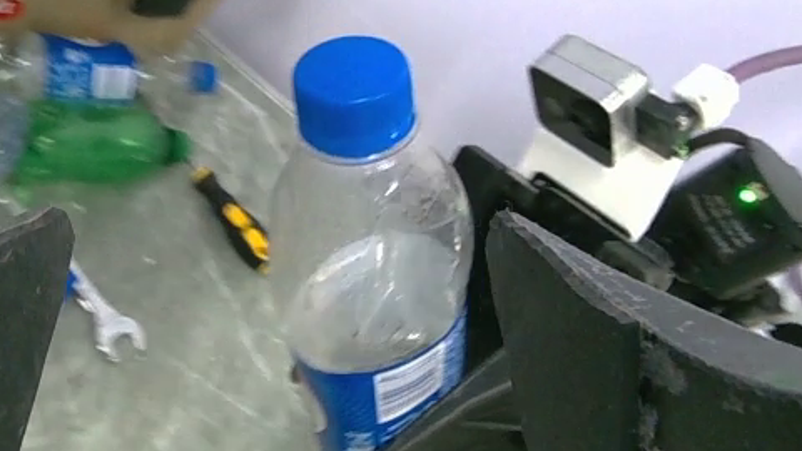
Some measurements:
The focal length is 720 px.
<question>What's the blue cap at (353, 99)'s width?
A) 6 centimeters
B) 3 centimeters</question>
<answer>B</answer>
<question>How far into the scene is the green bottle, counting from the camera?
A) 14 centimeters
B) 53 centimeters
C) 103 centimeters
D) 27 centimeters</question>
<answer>B</answer>
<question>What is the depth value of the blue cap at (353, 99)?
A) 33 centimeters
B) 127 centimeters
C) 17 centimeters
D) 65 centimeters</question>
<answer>C</answer>
